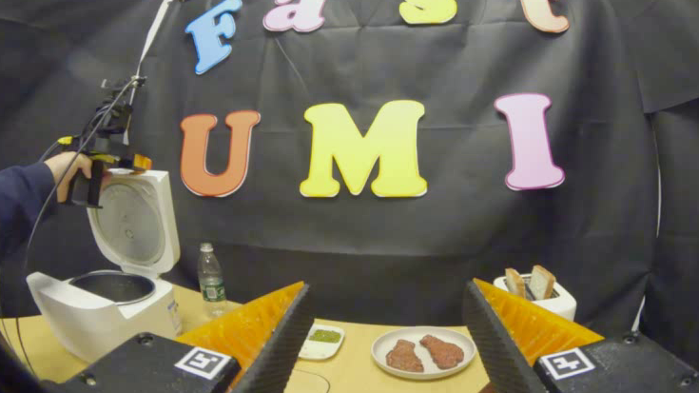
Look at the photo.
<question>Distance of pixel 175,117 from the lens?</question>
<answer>Around 96.0cm.</answer>
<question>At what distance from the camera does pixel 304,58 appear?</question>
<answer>Close to 89.3cm.</answer>
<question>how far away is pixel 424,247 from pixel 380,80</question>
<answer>Around 56.3cm, point to point.</answer>
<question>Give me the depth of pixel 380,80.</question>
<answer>Somewhere near 84.6cm.</answer>
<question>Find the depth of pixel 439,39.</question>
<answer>About 79.7cm.</answer>
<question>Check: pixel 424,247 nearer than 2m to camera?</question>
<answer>yes</answer>
